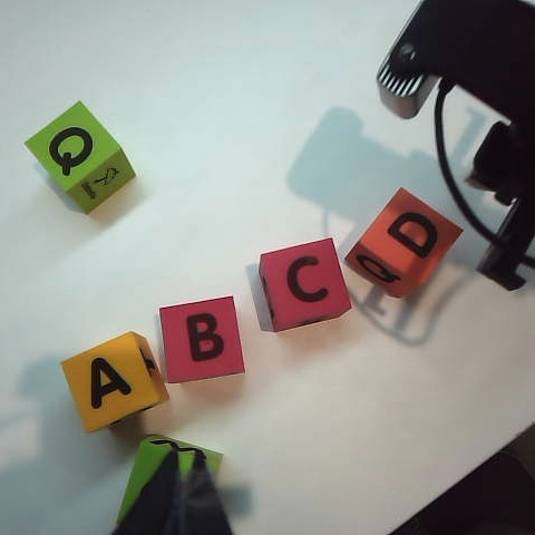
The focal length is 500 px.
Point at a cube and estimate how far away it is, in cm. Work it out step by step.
Position in the image: (408, 239)
Edges: (374, 284), (430, 208)
Size in pixels = sqrt((430 - 374)**2 + (284 - 208)**2) = 94 px
Actual size ~ 6.7 cm
Distance = focal length * actual size / size in pixels = 500 * 6.7 / 94 = 35.6 cm
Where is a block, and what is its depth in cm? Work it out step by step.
Position in the image: (84, 158)
Edges: (53, 122), (112, 193)
Size in pixels = sqrt((112 - 53)**2 + (193 - 122)**2) = 92 px
Actual size ~ 6.7 cm
Distance = focal length * actual size / size in pixels = 500 * 6.7 / 92 = 36.4 cm
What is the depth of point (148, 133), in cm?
42.3
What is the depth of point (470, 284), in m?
0.386
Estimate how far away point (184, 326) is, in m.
0.337
